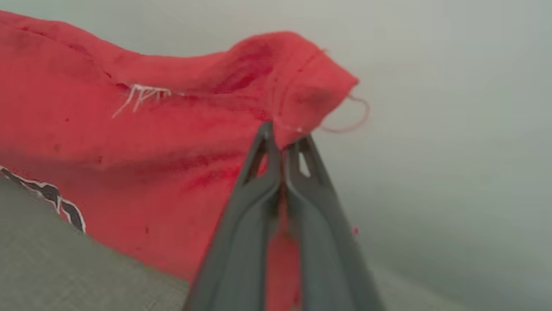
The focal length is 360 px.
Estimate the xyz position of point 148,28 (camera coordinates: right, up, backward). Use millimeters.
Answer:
(-150, 149, -399)

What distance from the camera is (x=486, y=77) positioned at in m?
0.28

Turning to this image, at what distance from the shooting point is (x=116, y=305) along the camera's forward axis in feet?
0.77

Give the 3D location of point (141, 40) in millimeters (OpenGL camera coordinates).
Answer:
(-164, 140, -415)

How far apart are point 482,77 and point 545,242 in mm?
192

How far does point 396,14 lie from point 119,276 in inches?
11.17

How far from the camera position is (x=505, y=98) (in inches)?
11.00

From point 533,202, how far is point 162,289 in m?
0.33

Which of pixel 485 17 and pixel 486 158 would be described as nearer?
pixel 485 17

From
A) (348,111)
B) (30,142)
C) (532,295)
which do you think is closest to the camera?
(30,142)

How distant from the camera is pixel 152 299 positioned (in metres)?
0.24

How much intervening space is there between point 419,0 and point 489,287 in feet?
1.14

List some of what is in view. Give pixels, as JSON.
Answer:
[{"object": "garment", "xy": [59, 123]}]

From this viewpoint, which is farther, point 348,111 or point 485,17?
point 348,111

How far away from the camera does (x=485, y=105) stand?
0.29 m

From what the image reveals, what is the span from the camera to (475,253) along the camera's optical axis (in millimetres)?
400

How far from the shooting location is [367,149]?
1.231 ft

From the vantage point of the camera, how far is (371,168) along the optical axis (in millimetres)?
390
